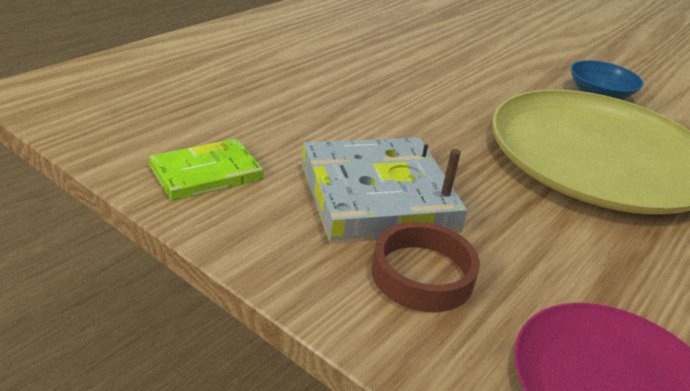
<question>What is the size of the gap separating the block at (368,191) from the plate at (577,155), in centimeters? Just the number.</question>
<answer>9.6</answer>
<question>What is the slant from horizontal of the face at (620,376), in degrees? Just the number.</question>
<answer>0</answer>
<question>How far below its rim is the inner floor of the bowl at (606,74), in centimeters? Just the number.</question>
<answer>2.7</answer>
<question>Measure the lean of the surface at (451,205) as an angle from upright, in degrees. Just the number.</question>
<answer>90</answer>
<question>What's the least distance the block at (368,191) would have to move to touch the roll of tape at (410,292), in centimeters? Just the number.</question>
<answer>0.7</answer>
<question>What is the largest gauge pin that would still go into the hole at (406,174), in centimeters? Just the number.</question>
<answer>3.6</answer>
